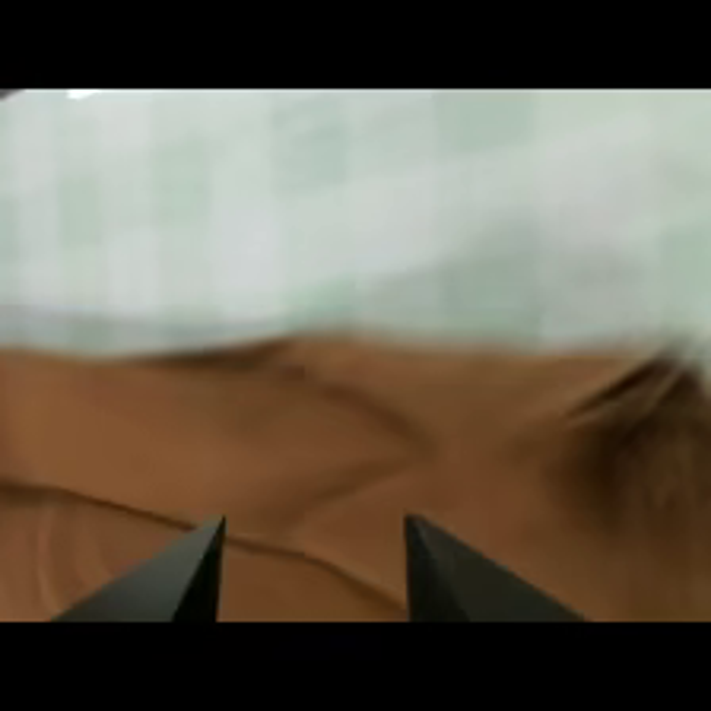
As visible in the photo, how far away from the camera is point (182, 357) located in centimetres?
37.2

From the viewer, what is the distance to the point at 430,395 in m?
0.292

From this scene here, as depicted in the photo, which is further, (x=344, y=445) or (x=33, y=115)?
(x=33, y=115)

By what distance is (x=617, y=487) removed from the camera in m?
0.255

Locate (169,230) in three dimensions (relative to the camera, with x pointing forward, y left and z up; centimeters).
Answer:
(37.2, 7.1, 8.4)

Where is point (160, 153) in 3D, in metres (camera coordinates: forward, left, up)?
(0.372, 0.076, 0.123)

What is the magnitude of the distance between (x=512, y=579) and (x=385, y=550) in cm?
15.9

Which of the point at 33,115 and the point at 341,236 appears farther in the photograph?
the point at 33,115

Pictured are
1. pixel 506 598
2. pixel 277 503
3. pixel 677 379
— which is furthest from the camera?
pixel 277 503

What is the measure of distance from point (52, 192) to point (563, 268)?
30.1 centimetres

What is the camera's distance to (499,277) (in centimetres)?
27.3

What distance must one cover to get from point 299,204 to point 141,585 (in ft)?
0.718

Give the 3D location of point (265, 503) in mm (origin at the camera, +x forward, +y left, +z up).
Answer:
(334, 20, -50)

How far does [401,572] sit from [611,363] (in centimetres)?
11.8

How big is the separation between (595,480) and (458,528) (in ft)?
0.186

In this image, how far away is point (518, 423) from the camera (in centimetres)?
27.4

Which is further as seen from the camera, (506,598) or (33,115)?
(33,115)

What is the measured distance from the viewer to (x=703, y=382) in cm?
23.7

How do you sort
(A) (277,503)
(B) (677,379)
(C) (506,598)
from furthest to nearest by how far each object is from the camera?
1. (A) (277,503)
2. (B) (677,379)
3. (C) (506,598)

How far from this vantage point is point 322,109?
0.313 metres

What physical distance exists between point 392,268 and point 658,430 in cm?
11.8

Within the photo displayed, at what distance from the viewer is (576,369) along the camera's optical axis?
259mm

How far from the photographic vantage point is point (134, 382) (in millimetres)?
378
